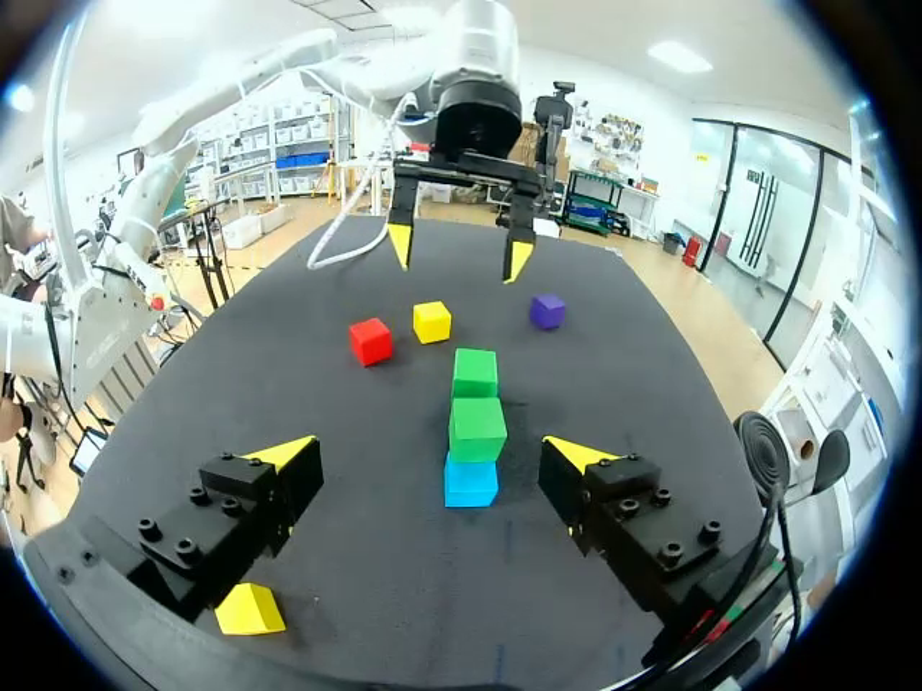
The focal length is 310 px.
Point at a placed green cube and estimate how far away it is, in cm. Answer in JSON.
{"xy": [476, 425], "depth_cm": 16.9}
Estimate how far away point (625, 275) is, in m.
0.52
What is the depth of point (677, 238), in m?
3.31
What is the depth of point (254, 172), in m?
2.61
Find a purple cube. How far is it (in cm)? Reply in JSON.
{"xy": [549, 310], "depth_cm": 33.5}
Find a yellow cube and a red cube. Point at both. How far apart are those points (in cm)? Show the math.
Yellow cube: at (430, 315), depth ≈ 30.6 cm
Red cube: at (369, 337), depth ≈ 27.1 cm
Gap across the image ≈ 5.8 cm
Depth gap = 30.6 - 27.1 = 3.5 cm
Distance = sqrt(gap across the image^2 + depth gap^2) = sqrt(5.8^2 + 3.5^2) = 6.8 cm
